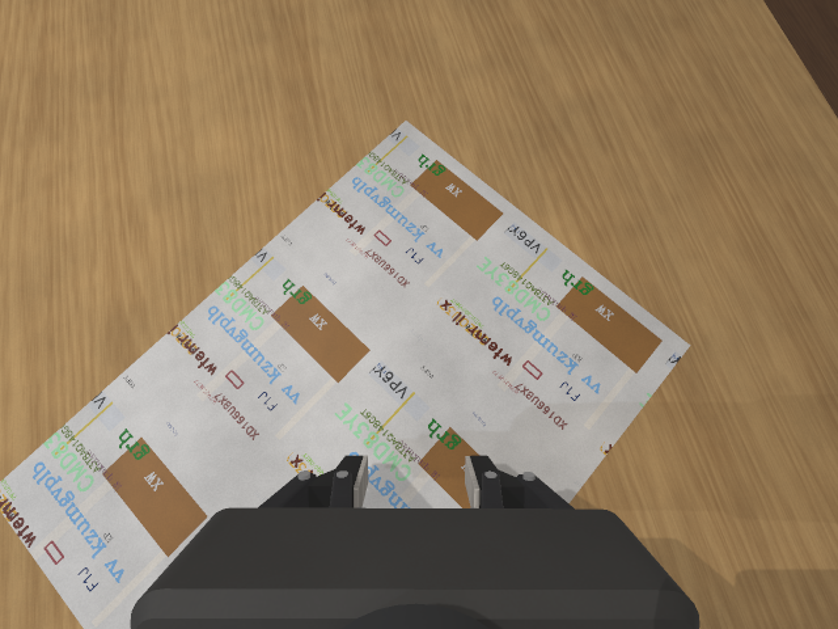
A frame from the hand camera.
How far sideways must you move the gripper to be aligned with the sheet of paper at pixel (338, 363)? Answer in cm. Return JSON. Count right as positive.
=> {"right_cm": -4.2}
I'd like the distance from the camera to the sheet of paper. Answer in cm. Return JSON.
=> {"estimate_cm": 19.9}
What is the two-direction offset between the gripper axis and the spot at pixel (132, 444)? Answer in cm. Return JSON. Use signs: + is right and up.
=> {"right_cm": -14.3, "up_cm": 0.4}
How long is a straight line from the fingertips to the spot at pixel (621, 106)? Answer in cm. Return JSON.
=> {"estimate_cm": 25.0}
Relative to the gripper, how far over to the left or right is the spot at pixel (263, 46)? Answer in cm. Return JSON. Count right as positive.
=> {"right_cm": -10.3}
